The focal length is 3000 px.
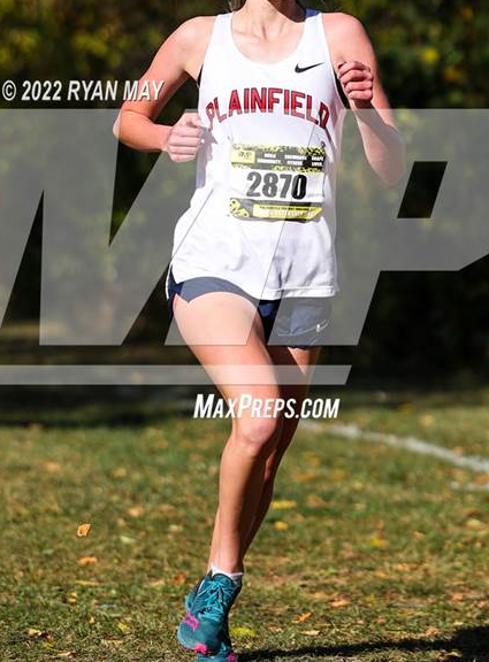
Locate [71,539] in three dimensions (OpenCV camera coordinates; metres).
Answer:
(-0.78, 0.94, 13.57)

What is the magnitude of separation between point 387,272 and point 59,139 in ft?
17.1

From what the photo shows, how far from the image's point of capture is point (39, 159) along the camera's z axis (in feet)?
104

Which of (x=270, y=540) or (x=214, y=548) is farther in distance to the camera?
(x=270, y=540)

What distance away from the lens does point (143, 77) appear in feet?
31.1

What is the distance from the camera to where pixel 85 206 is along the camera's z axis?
103ft

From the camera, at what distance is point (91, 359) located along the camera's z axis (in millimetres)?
29777

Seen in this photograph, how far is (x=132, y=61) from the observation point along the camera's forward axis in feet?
102

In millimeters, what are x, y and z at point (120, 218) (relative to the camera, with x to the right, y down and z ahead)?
(-1293, -1167, 31159)

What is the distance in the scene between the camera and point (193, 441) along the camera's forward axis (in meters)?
19.3

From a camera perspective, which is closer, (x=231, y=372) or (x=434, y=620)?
(x=231, y=372)

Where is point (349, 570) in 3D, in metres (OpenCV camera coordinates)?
(0.45, 1.02, 12.78)

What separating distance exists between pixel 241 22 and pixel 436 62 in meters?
16.9

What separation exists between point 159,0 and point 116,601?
20.7 metres

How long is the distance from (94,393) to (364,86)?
16113 mm

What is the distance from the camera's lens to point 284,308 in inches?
360

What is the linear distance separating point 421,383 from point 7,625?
623 inches

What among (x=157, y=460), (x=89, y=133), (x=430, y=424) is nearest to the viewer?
(x=157, y=460)

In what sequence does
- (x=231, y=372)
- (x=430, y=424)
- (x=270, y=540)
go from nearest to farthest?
(x=231, y=372), (x=270, y=540), (x=430, y=424)

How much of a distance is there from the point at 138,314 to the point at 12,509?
55.1 feet

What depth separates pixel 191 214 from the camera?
359 inches

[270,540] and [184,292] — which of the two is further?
[270,540]

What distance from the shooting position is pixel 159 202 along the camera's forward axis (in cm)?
2938
